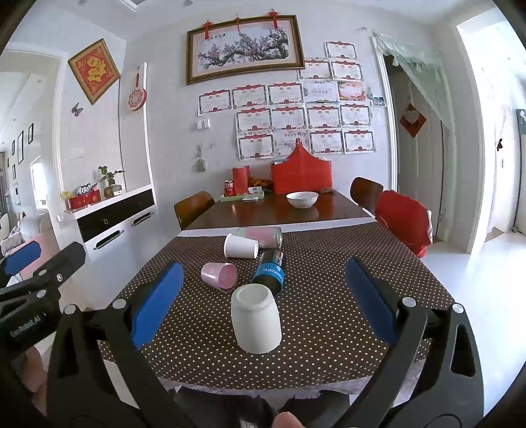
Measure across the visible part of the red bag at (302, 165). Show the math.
Actual span ≈ 42.0 cm
Opposite edges: (271, 168), (331, 164)
Span in pixels = sqrt((331 - 271)^2 + (168 - 164)^2) = 60 px
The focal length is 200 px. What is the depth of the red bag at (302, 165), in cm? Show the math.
Distance = focal length * actual span / span in pixels = 200 * 42.0 / 60 = 140.0 cm
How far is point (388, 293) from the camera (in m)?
0.075
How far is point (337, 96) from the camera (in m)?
1.395
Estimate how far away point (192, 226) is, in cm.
93.4
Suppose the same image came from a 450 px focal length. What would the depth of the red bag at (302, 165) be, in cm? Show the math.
Distance = focal length * actual span / span in pixels = 450 * 42.0 / 60 = 315.0 cm
